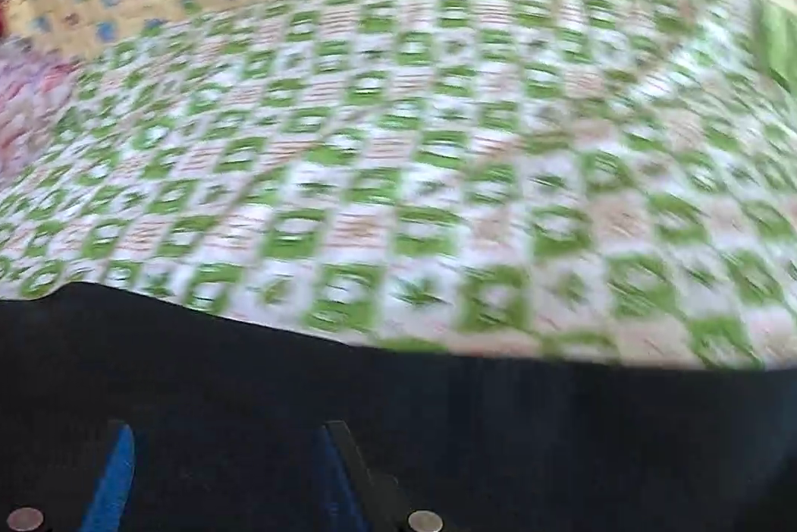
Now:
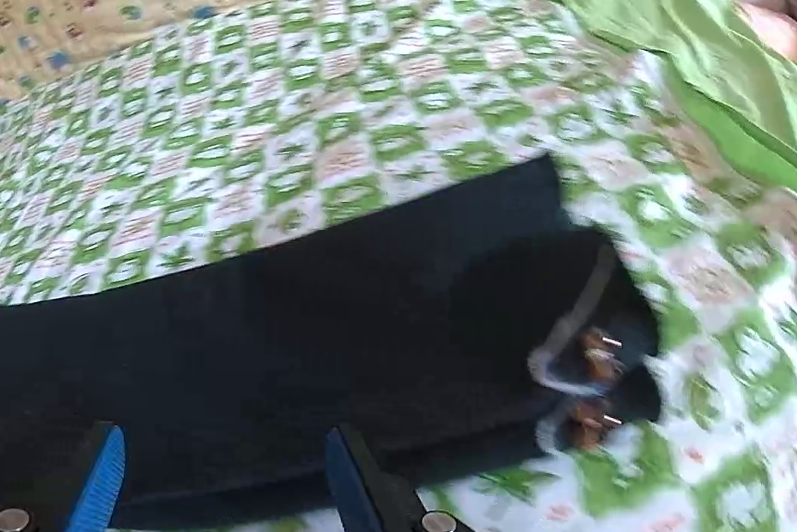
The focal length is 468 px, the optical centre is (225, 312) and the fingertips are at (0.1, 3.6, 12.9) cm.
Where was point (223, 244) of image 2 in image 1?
[484, 293]
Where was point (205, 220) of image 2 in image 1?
[453, 247]
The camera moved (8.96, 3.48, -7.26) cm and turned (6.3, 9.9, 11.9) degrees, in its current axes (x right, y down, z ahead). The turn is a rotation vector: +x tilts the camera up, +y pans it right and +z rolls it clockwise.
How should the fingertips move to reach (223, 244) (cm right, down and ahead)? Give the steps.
In image 1: (484, 293)
Lens distortion: too large to triangulate
Depth by eye ~ 29.9 cm
Right of the camera = (x - centre x) * depth / focal length = (223 - 225) * 29.9 / 468 = -0.1 cm
Down from the camera = (y - centre y) * depth / focal length = (244 - 312) * 29.9 / 468 = -4.3 cm
From the fingertips = (right, down, depth) - fingertips = (-0.1, -4.3, 29.9) - (0.1, 3.6, 12.9) = (-0.2, -7.9, 17.0) cm
Between the fingers? no
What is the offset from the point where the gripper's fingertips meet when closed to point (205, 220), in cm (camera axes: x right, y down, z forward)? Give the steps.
In image 1: (453, 247)
Lens distortion: too large to triangulate
Depth by eye ~ 32.4 cm
Right of the camera = (x - centre x) * depth / focal length = (205 - 225) * 32.4 / 468 = -1.4 cm
Down from the camera = (y - centre y) * depth / focal length = (220 - 312) * 32.4 / 468 = -6.4 cm
From the fingertips = (right, down, depth) - fingertips = (-1.4, -6.4, 32.4) - (0.1, 3.6, 12.9) = (-1.5, -10.0, 19.5) cm
Between the fingers? no
